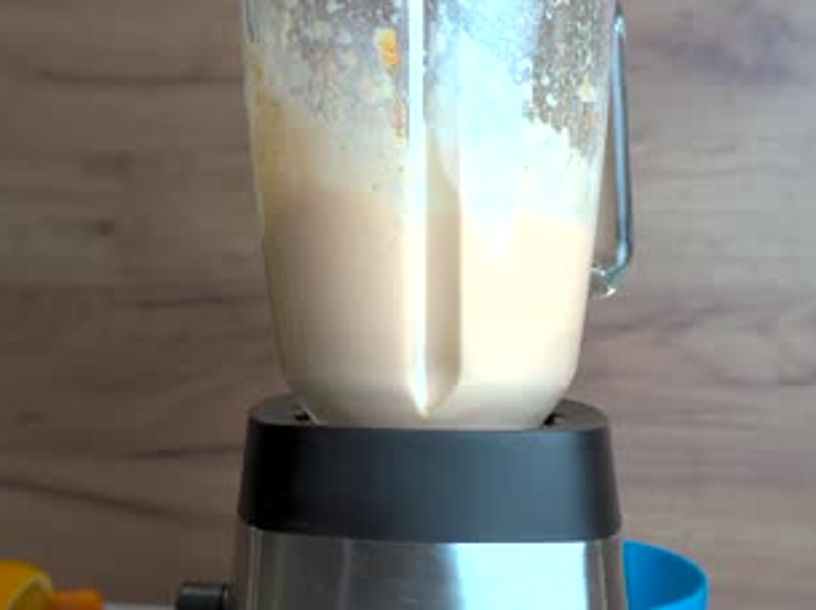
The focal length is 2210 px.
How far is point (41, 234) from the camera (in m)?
1.243
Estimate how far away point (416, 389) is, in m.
0.853
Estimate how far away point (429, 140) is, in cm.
85.1
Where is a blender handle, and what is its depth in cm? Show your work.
Position in the image: (614, 183)
Opposite edges: (608, 295), (622, 9)
Apparent span = √((622 − 608)² + (295 − 9)²) = 286 px
True span ≈ 12.8 cm
Depth = focal length × true span ÷ apparent span = 2210 × 12.8 ÷ 286 = 98.9 cm
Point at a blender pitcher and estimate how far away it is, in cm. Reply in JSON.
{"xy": [434, 100], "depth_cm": 85.4}
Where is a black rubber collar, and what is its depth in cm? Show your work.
Position in the image: (432, 480)
Opposite edges: (242, 474), (614, 485)
Apparent span = √((614 − 242)² + (485 − 474)²) = 372 px
True span ≈ 13.8 cm
Depth = focal length × true span ÷ apparent span = 2210 × 13.8 ÷ 372 = 82.0 cm
